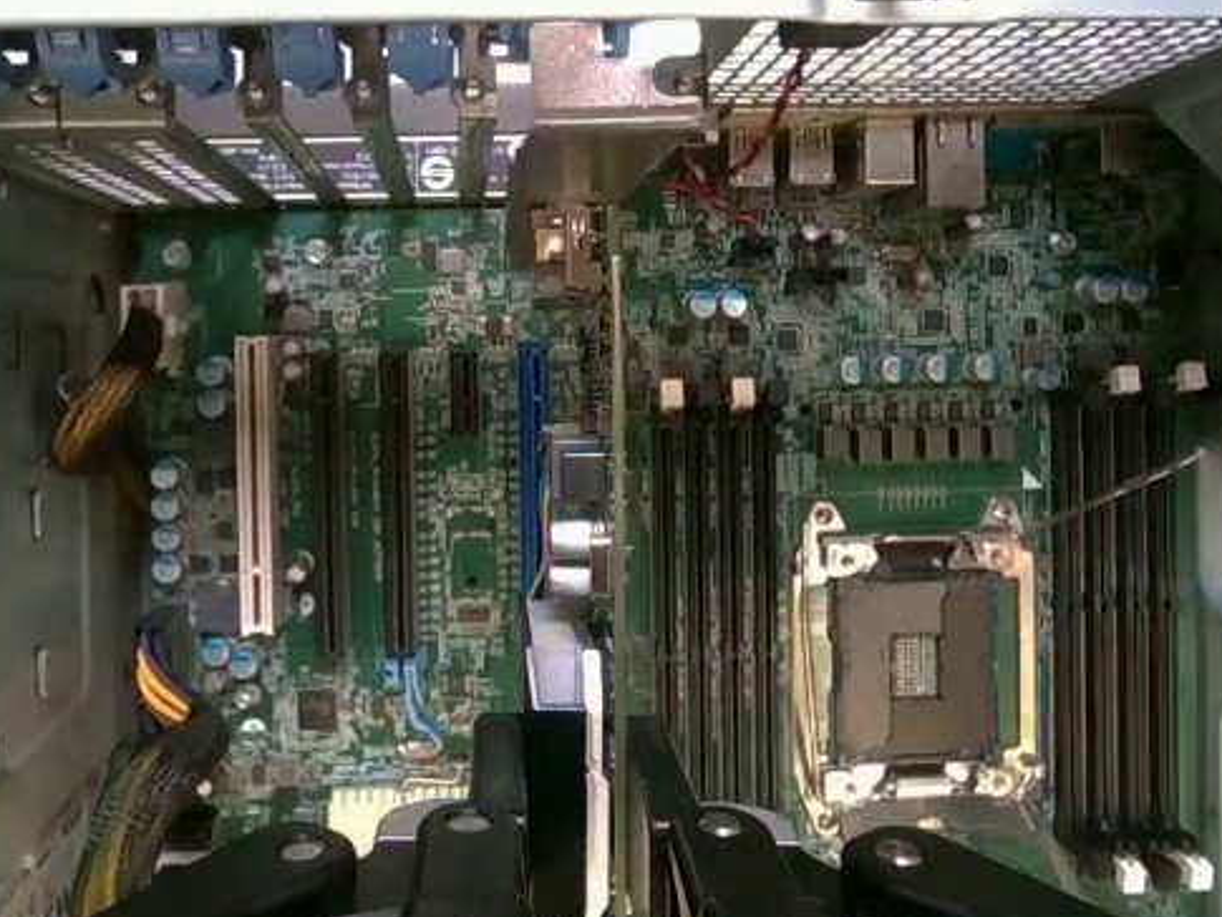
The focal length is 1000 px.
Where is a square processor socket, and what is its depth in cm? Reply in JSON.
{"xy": [920, 641], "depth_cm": 30.3}
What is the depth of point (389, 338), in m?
0.300
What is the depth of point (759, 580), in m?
0.299
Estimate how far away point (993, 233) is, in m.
0.304
